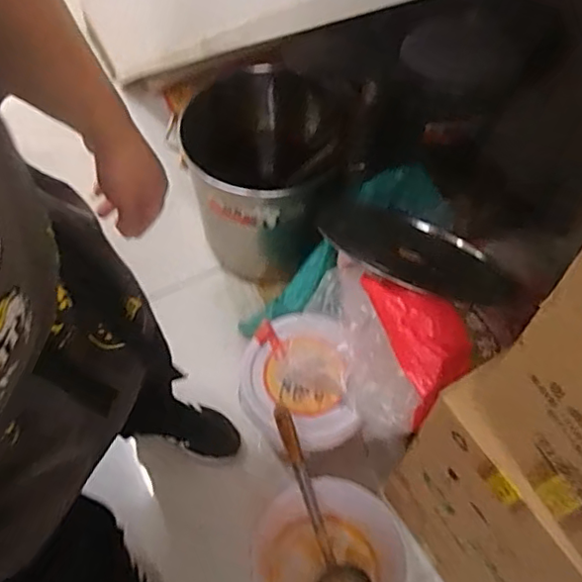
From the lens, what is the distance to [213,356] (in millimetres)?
1288

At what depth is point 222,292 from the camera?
1385 millimetres

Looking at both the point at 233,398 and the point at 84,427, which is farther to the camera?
the point at 233,398

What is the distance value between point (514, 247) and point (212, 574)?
80.2cm

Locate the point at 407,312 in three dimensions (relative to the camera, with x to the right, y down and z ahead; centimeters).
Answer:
(16.7, 3.0, 87.5)

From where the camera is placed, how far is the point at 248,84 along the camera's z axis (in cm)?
129.4

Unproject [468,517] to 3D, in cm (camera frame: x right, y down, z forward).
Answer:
(23.6, 30.1, 82.1)

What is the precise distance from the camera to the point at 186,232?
1437 millimetres

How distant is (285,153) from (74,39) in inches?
36.20

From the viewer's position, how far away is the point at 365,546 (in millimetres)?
1084

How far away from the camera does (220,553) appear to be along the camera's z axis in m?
1.111

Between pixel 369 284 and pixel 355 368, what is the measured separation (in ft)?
0.439

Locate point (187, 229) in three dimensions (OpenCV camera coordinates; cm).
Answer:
(-25.2, -15.1, 144.0)

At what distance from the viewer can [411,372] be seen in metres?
0.866

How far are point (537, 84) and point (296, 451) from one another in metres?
0.773

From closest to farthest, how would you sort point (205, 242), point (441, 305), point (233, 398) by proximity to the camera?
1. point (441, 305)
2. point (233, 398)
3. point (205, 242)

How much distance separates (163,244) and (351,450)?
63.5 cm

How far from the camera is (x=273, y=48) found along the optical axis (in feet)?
4.125

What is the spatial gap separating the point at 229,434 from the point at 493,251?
61.7 cm

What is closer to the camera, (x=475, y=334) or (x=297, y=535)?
(x=475, y=334)

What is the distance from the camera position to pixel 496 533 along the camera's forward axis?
761mm

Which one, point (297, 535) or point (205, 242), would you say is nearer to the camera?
point (297, 535)

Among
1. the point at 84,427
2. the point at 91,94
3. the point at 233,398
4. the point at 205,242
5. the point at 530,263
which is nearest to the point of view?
the point at 91,94
